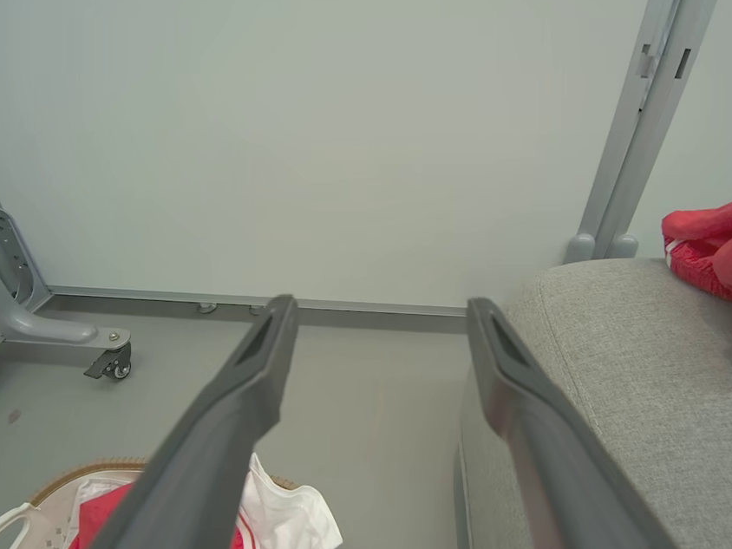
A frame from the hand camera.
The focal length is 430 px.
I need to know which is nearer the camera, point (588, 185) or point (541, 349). point (541, 349)
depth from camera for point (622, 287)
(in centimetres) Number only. 35.3
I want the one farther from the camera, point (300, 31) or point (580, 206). point (580, 206)
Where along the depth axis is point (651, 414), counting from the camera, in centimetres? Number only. 25.2
